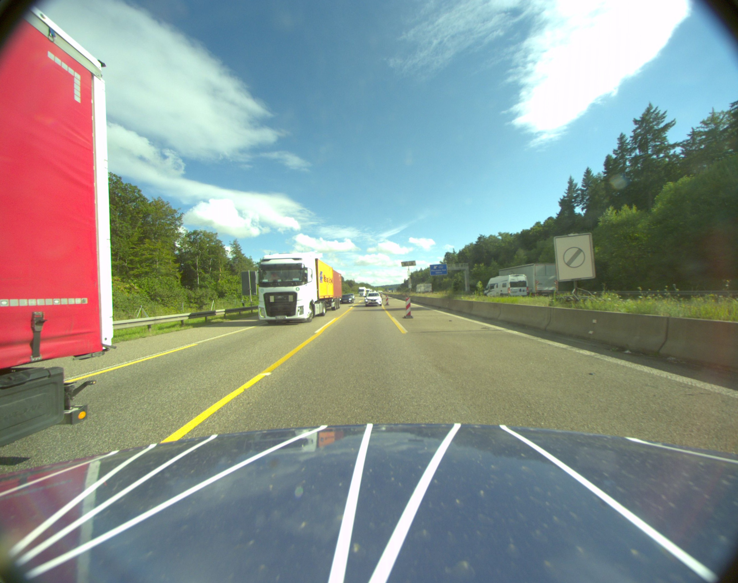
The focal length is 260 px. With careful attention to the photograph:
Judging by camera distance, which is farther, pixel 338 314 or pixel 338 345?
pixel 338 314

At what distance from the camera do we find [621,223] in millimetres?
28417

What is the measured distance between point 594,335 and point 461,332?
12.8 feet

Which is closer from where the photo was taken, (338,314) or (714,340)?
(714,340)

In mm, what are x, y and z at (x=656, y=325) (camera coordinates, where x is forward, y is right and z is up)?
(5668, 6251, -687)

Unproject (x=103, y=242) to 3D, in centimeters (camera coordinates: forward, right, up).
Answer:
(268, -276, 54)

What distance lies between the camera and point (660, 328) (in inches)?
221

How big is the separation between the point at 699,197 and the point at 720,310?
1028 inches

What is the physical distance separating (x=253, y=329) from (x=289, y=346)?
562cm

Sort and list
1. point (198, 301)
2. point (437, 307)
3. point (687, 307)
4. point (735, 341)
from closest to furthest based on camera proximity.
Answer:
point (735, 341), point (687, 307), point (437, 307), point (198, 301)

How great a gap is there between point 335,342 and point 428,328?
452 cm

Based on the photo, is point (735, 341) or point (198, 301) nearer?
point (735, 341)

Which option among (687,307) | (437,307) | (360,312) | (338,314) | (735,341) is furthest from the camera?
(437,307)

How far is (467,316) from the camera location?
1582 centimetres

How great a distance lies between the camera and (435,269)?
72060 mm

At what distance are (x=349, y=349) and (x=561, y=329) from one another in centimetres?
690

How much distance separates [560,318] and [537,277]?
57.5ft

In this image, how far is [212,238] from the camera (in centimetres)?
7964

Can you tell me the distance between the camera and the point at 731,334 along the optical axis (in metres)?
4.49

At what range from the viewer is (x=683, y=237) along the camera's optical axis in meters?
21.9

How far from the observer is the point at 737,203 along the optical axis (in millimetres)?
19269

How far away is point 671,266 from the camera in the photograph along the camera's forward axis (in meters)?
24.2

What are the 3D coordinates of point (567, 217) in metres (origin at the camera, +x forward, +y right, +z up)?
(79.49, 60.44, 23.65)
